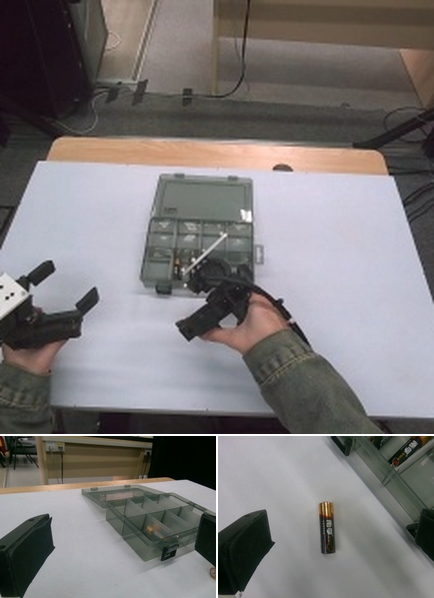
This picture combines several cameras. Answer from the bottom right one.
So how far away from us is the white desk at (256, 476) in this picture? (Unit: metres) It's about 0.168 metres away.
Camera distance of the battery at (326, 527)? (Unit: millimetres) Looks like 139 millimetres.
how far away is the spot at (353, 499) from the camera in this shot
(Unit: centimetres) Approximately 15.0 centimetres.
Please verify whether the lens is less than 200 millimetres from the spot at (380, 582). Yep
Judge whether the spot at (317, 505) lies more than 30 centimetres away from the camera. Nope
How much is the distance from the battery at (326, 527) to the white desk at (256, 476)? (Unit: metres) Roughly 0.101 metres.
